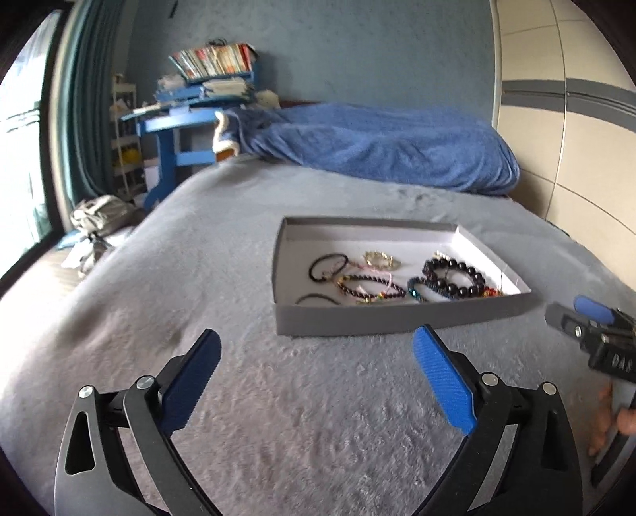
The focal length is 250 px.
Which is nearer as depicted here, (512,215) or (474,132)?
(512,215)

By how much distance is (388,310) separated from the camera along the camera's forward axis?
18.7 cm

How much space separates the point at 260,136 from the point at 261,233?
2.360 ft

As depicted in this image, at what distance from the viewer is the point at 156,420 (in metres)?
0.047

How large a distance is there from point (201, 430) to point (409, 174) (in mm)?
1012

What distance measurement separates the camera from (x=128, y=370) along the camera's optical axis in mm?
137

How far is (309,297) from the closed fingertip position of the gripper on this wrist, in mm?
114

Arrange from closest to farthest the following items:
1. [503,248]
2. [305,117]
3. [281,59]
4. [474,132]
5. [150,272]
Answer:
[150,272] → [503,248] → [474,132] → [305,117] → [281,59]

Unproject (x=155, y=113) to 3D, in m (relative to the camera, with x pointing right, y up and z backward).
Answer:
(-1.009, 0.922, -1.053)

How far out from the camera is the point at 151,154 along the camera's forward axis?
4.922 feet

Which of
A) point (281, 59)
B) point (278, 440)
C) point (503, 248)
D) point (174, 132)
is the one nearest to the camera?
point (278, 440)

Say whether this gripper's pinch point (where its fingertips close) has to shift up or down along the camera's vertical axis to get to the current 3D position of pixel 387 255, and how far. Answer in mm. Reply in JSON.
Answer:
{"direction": "up", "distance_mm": 44}

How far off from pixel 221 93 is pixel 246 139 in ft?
1.403

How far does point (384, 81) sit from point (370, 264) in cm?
171.5

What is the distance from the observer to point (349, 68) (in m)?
1.308

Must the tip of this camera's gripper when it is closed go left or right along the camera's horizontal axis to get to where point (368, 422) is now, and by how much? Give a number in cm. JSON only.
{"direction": "right", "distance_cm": 3.3}

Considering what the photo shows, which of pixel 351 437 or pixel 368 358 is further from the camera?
pixel 368 358

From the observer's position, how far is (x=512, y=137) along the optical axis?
50.40 inches

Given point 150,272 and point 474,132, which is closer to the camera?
point 150,272

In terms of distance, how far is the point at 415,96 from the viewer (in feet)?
4.580

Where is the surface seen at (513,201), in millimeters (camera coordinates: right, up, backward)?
(911, 283, -847)

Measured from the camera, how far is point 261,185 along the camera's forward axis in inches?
24.15

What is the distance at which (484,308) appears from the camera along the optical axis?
203 mm

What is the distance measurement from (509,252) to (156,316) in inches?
23.02

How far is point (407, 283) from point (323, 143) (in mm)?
827

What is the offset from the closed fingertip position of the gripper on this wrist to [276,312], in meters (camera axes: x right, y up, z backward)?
(-0.031, -0.003, -0.050)

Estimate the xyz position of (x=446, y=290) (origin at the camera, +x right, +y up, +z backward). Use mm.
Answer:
(149, -32, -256)
